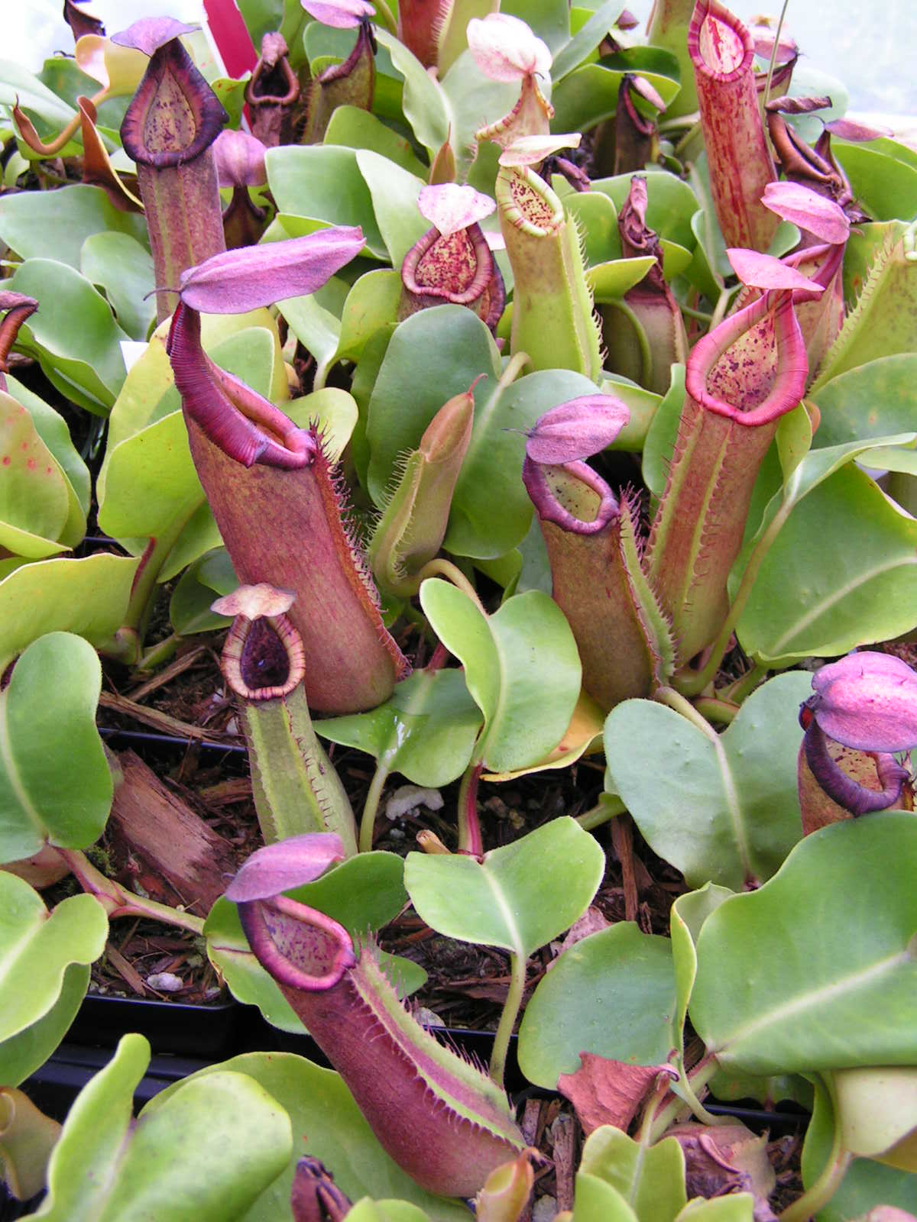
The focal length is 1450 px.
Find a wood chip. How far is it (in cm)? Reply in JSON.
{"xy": [168, 841], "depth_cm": 45.3}
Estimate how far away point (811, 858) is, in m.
0.379
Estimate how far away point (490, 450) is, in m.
0.468
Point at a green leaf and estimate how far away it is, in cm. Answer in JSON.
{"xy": [169, 470], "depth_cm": 43.3}
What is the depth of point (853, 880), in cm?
37.6
